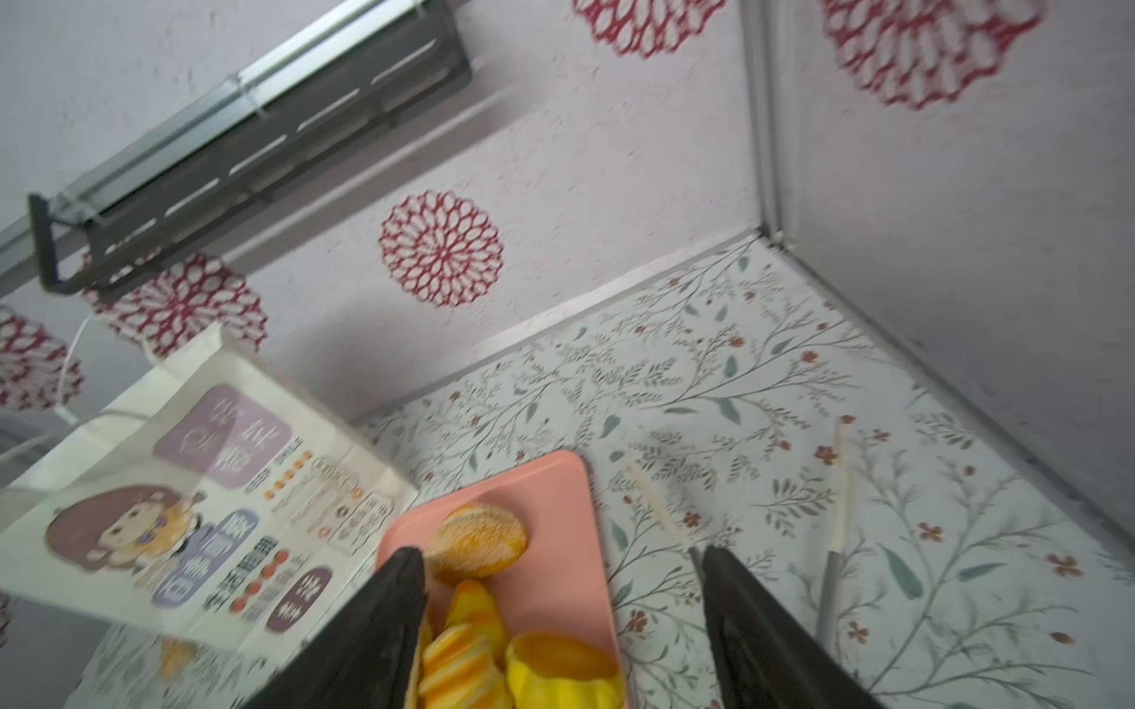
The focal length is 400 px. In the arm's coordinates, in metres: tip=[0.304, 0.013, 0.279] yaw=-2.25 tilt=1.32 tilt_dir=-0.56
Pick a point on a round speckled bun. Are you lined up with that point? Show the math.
Round speckled bun: pixel (478, 540)
Spot straight below the gripper: below the picture
Gap right in the picture: about -0.190 m
Gap up in the picture: about 0.125 m
Picture right, in the arm's axes = (cos(yaw), sin(yaw)) = (cos(-2.25), sin(-2.25)) = (-0.628, -0.778)
Picture up, in the arm's axes = (-sin(yaw), cos(yaw)) = (0.778, -0.628)
Move = gap right * picture right + gap up * picture up = -0.190 * (-0.628, -0.778) + 0.125 * (0.778, -0.628) = (0.217, 0.069) m
Target = tip + move = (0.304, 0.013) + (0.217, 0.069) = (0.521, 0.082) m
Length of the move = sqrt(0.217^2 + 0.069^2) = 0.228 m
Lined up (within 0.02 m)? 0.228 >= 0.02, so no
